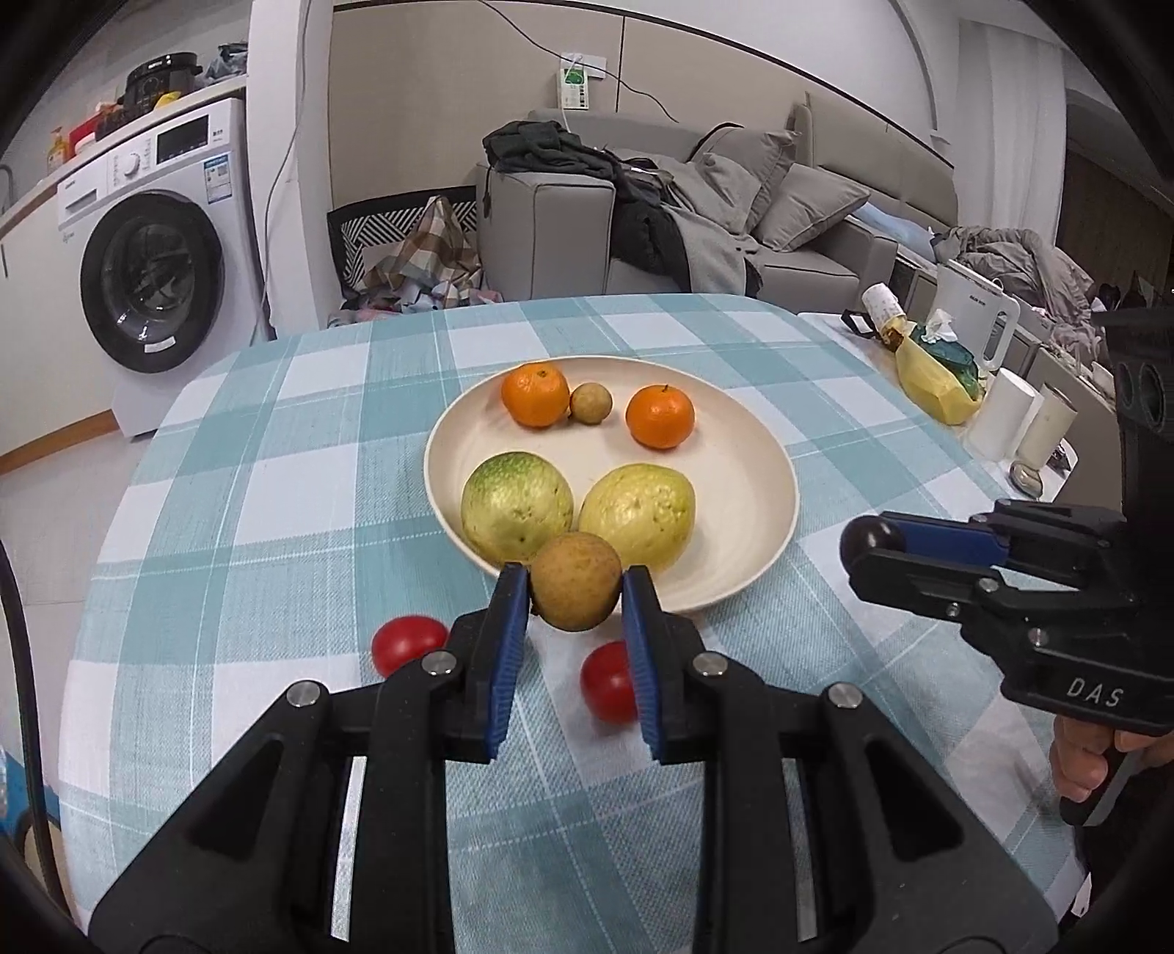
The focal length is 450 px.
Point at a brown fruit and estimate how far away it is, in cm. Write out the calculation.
Location: (577, 571)
Edges: (575, 532), (575, 631)
Span in pixels = 631 - 532 = 99 px
Physical span ~ 2.7 cm
Distance = focal length * physical span / span in pixels = 450 * 2.7 / 99 = 12.3 cm
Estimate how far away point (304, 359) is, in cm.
34.3
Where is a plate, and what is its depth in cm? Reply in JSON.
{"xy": [735, 465], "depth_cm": 26.1}
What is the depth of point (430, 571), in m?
0.197
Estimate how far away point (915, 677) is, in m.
0.156
